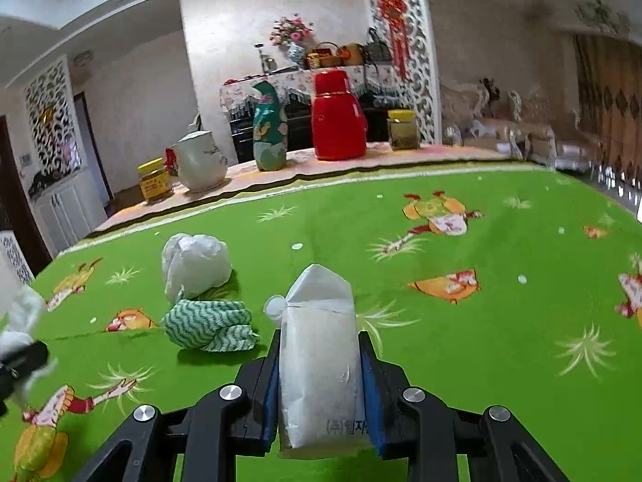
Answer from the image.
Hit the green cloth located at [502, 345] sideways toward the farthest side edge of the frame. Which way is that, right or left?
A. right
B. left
B
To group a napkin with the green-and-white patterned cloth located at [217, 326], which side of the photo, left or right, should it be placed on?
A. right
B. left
B
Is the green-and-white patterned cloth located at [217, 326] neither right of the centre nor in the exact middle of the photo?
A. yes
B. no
A
